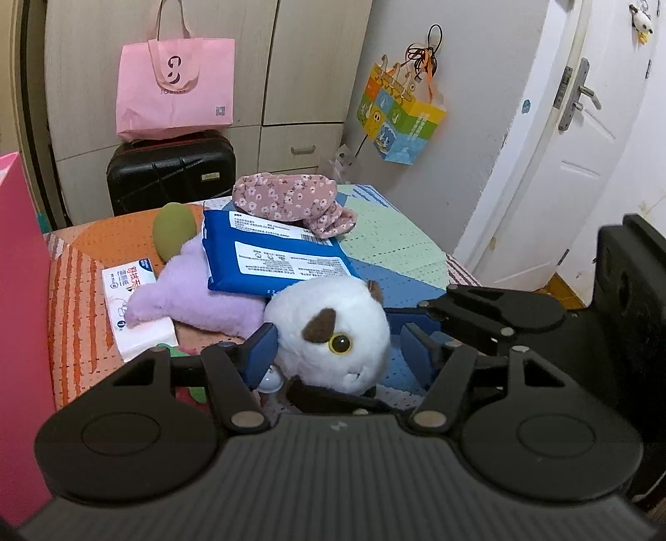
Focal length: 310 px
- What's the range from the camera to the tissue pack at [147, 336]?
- 16.3 centimeters
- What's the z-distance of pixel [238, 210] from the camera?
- 23.3 centimeters
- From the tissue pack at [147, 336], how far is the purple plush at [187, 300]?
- 3.7 centimeters
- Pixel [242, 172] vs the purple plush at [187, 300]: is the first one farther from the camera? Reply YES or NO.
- YES
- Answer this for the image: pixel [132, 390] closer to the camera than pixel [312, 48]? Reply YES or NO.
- YES
